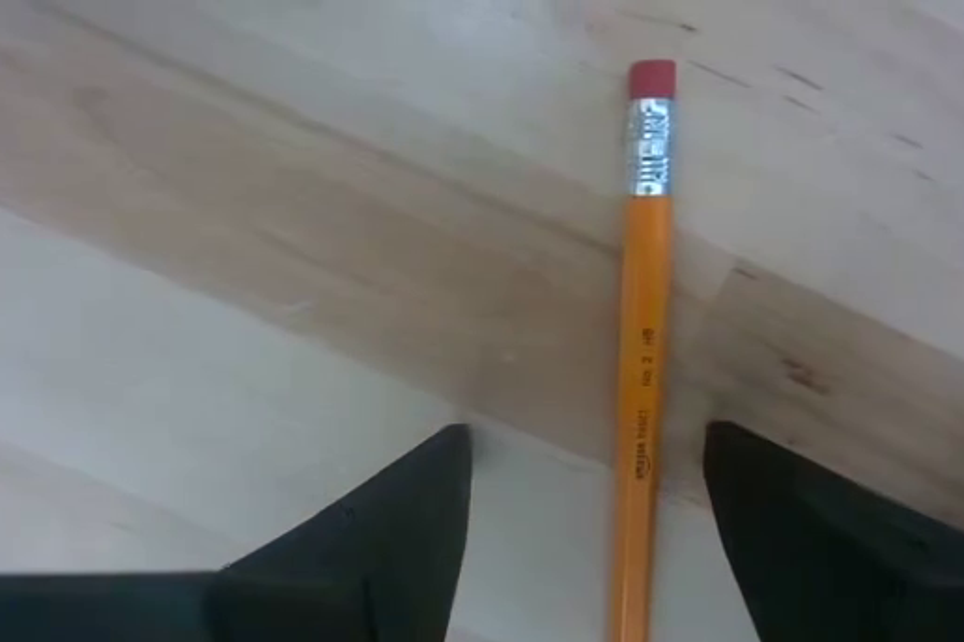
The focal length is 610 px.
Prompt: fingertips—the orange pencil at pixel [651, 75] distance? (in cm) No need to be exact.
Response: 6 centimeters

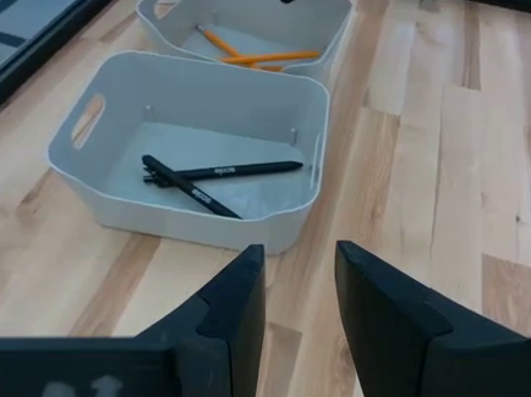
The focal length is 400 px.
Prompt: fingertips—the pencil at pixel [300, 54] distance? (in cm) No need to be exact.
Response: 40 centimeters

